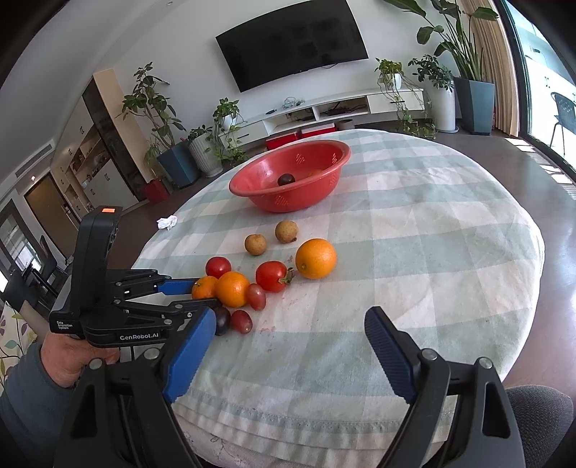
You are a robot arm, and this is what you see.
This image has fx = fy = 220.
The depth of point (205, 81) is 1.80 meters.
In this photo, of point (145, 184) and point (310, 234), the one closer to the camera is point (310, 234).
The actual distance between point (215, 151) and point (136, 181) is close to 1.60 meters.
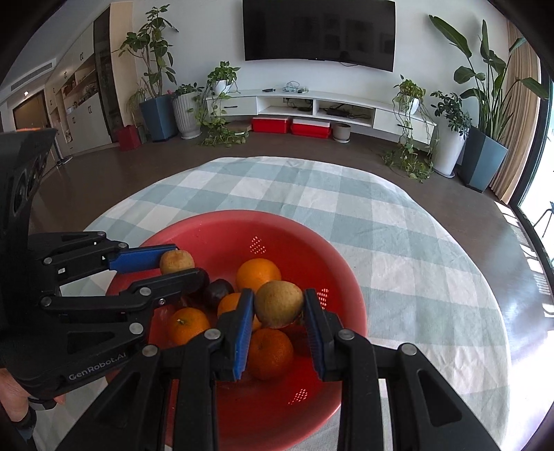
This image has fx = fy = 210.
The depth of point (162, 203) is 0.30 meters.
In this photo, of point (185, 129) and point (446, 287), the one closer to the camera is point (446, 287).
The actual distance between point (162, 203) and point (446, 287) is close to 0.42 meters.
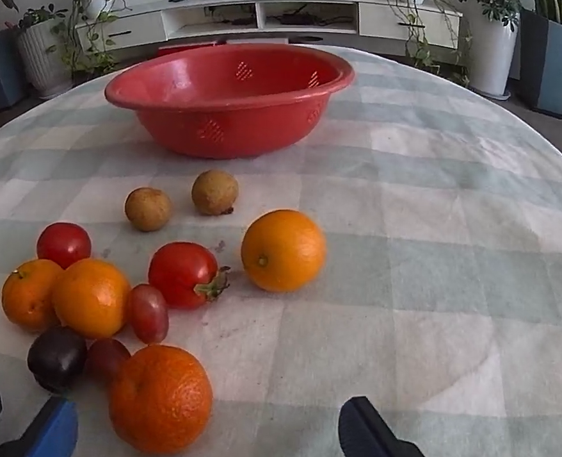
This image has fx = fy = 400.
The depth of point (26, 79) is 2.09 meters.
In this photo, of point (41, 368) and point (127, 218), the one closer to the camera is point (41, 368).
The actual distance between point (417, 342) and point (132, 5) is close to 2.50 meters.
